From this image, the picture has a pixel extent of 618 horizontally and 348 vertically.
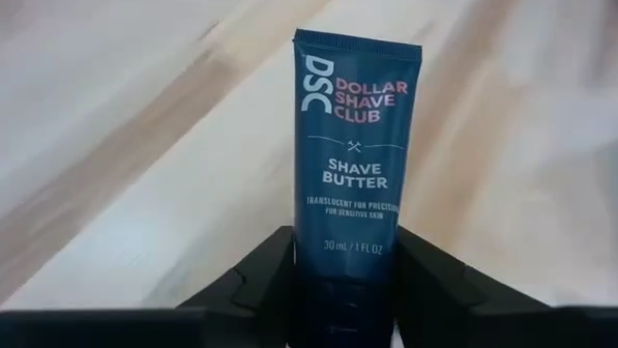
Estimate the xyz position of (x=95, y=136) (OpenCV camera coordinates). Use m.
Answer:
(-0.110, -0.019, 0.171)

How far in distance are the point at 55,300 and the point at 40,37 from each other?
0.452ft

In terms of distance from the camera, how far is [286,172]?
0.198 meters

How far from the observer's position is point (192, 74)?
0.201m

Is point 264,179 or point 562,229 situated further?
point 562,229

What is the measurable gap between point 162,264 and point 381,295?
11.9cm

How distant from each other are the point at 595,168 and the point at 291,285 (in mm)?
330

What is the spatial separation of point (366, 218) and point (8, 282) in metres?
0.157

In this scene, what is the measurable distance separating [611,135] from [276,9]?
33.1cm

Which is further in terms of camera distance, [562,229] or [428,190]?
[562,229]

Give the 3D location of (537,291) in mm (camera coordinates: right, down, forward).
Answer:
(156, 80, 226)

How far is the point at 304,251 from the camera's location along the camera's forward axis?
0.086 meters

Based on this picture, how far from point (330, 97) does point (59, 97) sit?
16.3 cm

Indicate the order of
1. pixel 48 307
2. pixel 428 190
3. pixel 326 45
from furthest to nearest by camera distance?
pixel 428 190
pixel 48 307
pixel 326 45

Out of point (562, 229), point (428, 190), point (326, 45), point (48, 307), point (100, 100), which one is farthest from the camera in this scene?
point (562, 229)

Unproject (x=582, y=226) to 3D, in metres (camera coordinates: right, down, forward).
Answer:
(0.217, 0.041, 0.262)

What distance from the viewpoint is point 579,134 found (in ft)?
0.988

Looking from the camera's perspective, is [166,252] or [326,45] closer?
[326,45]

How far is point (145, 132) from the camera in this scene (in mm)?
180

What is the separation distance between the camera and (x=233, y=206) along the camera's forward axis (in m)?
0.181

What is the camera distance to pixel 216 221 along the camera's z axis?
6.93 inches

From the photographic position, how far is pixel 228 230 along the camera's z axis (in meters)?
0.177

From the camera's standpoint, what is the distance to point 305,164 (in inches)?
3.38
